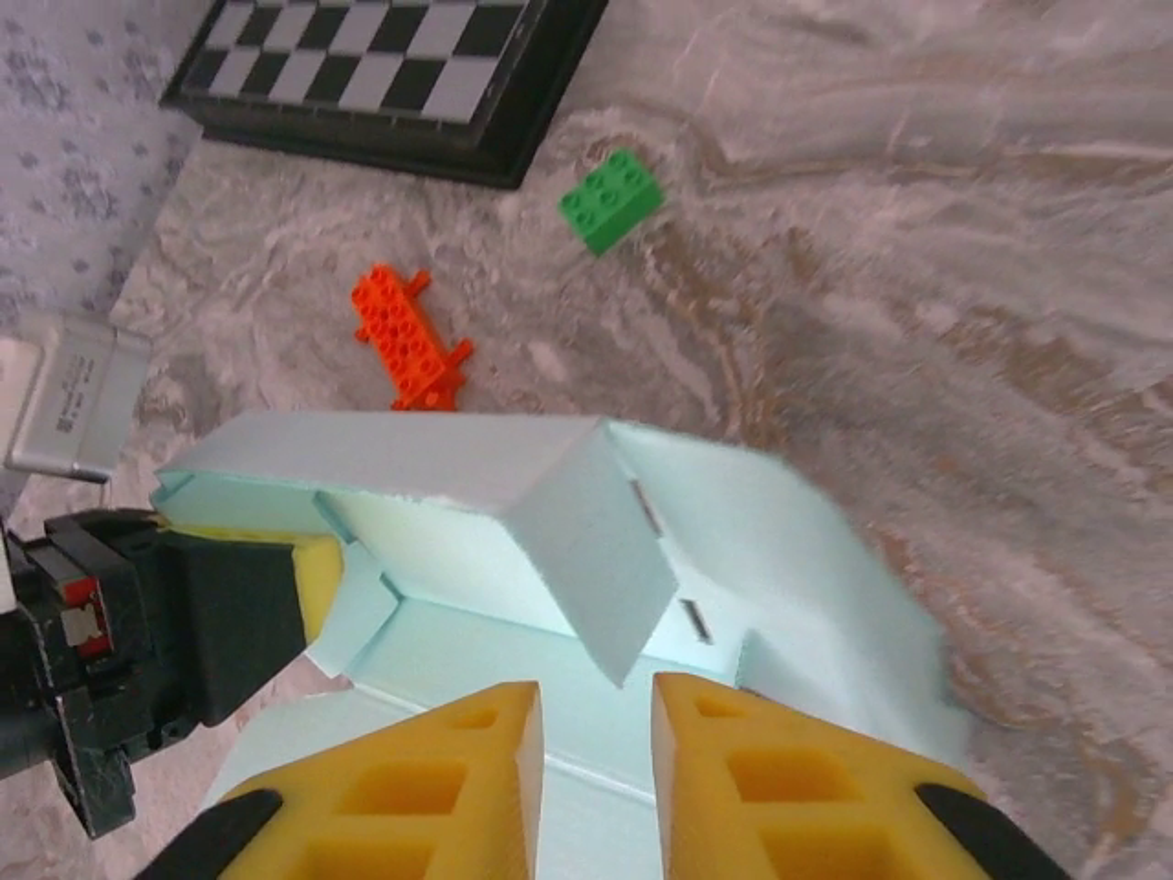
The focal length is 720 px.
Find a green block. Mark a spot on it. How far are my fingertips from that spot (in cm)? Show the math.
Where the fingertips would meet: at (597, 712), depth: about 9.3 cm
Green block: at (616, 193), depth: about 37.0 cm
Ahead = object depth - fingertip depth = 37.0 - 9.3 = 27.7 cm
Right of the fingertips: about 1.3 cm
Down from the fingertips: about -16.4 cm
Straight-line distance = sqrt(ahead^2 + right^2 + down^2) = sqrt(27.7^2 + 1.3^2 + (-16.4)^2) = 32.2 cm
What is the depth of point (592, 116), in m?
0.421
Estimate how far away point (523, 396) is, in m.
0.383
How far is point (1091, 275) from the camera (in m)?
0.280
